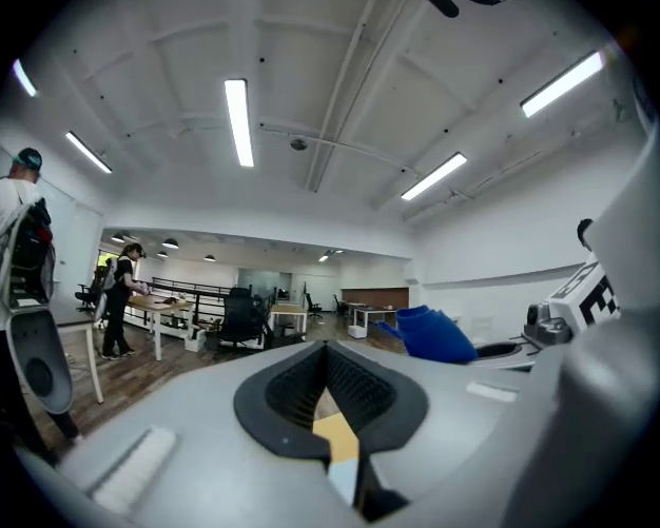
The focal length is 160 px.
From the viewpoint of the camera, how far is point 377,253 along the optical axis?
357.2 centimetres

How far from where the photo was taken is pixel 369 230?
11.962ft

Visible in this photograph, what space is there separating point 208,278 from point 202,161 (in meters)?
3.864

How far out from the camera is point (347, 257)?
658.7 centimetres

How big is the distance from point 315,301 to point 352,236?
3.140 metres

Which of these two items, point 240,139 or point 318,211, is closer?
point 240,139

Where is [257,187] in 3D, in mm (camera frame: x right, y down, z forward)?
(-1524, -1639, 2997)

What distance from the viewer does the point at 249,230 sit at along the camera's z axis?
2.808 meters

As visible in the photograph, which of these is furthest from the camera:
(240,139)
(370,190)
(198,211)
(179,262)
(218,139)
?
(179,262)

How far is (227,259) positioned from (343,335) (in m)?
4.487

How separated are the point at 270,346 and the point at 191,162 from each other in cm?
390.7

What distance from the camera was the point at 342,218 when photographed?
3475 mm

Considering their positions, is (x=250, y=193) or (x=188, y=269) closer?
(x=250, y=193)

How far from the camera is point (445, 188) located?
8.653ft

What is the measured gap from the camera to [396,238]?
3.872m

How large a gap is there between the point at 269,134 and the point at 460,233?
411.1cm

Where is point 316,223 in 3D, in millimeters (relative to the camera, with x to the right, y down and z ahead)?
(-275, -841, 3257)

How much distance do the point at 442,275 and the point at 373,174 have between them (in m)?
2.658

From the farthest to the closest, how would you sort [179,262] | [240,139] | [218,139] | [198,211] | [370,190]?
1. [179,262]
2. [370,190]
3. [198,211]
4. [218,139]
5. [240,139]

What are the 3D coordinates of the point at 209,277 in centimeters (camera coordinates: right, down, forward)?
(-419.4, 48.8, 471.8)

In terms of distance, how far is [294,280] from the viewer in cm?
553.1

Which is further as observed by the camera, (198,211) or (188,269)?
(188,269)

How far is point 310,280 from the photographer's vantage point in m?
5.710
